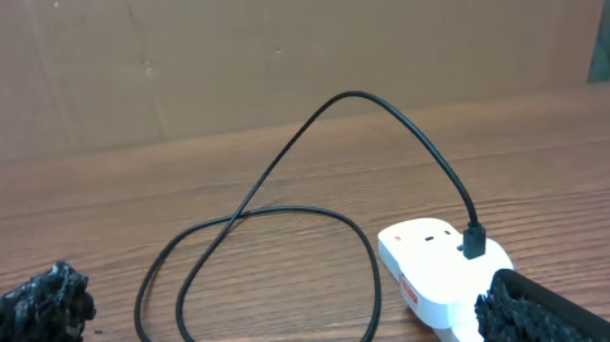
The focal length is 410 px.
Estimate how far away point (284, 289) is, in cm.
33.8
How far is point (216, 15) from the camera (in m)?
0.572
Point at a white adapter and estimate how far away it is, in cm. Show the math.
Location: (443, 279)
Edges: (417, 314), (498, 245)
Apparent size = √((498 − 417)² + (314 − 245)²) = 106 px
True size ≈ 7.0 cm
Distance from the camera = focal length × true size ÷ apparent size = 410 × 7.0 ÷ 106 = 27.1 cm
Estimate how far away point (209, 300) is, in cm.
33.7
